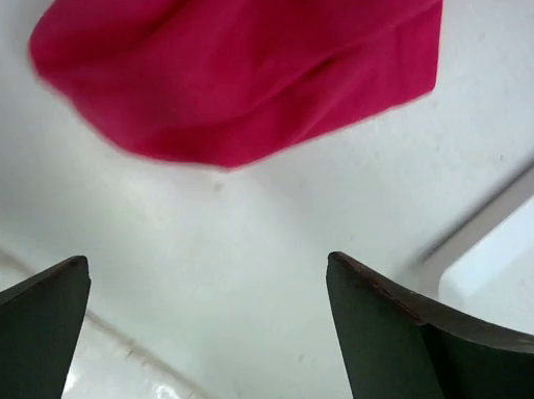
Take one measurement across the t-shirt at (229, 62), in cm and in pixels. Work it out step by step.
True span ≈ 19.0 cm
Edges: (34, 62), (437, 62)
Span in the image = 437 − 34 = 403 px
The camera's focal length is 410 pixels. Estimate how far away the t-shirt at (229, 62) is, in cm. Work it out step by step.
Distance from the camera = focal length × true span ÷ span in the image = 410 × 19.0 ÷ 403 = 19.3 cm
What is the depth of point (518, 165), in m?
0.255
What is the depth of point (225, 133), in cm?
19.4
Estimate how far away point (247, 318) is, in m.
0.276
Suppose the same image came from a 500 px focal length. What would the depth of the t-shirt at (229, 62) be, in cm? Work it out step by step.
Distance from the camera = focal length × true span ÷ span in the image = 500 × 19.0 ÷ 403 = 23.6 cm
